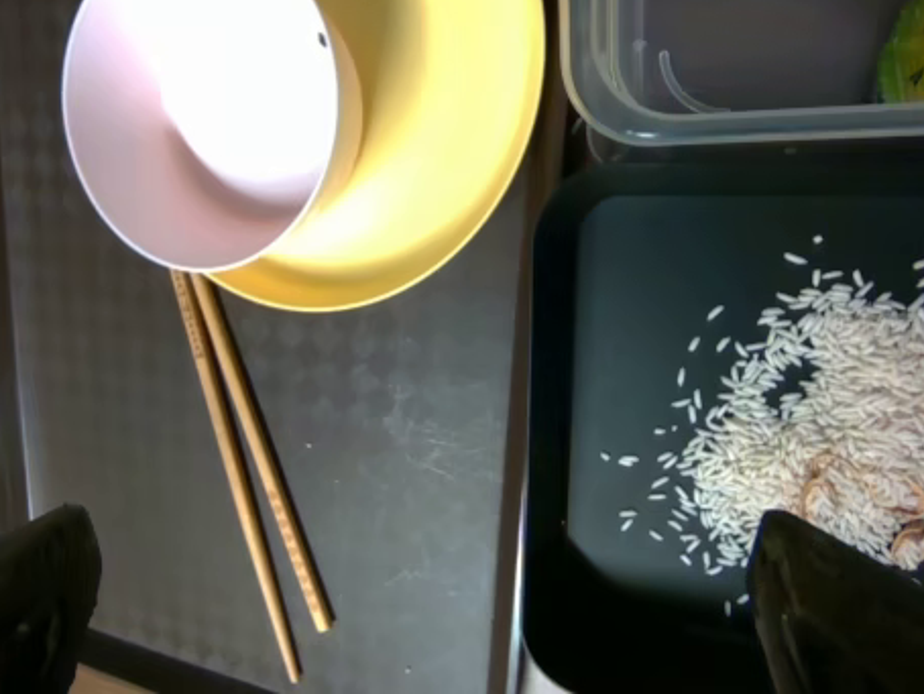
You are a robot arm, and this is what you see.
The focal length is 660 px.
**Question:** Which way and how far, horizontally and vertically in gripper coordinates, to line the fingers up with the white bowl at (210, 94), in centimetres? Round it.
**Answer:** 9 cm to the left and 4 cm up

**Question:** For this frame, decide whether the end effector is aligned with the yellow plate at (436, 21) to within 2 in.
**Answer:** no

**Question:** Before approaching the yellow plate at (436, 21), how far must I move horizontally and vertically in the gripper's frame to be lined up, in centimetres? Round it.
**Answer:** 1 cm to the right and 7 cm up

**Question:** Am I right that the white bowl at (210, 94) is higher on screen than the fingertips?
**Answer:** yes

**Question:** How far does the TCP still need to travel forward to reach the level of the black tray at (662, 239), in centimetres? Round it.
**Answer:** 15 cm

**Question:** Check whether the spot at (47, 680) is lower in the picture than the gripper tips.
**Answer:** yes

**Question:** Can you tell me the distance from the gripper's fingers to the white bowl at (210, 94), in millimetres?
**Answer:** 246 mm

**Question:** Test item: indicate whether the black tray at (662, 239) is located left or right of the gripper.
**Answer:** right

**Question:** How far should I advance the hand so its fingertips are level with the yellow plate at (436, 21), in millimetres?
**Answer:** 198 mm

